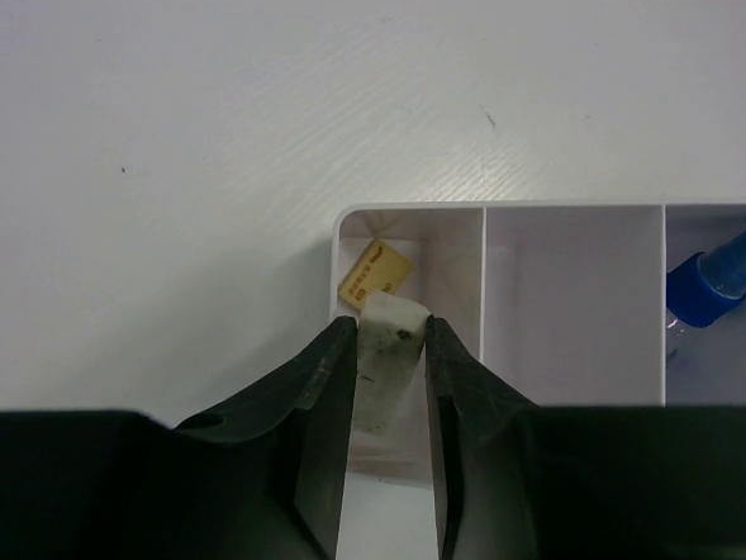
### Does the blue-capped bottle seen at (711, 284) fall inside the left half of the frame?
No.

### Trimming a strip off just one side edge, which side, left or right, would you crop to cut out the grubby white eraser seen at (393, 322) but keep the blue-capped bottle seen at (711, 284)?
Left.

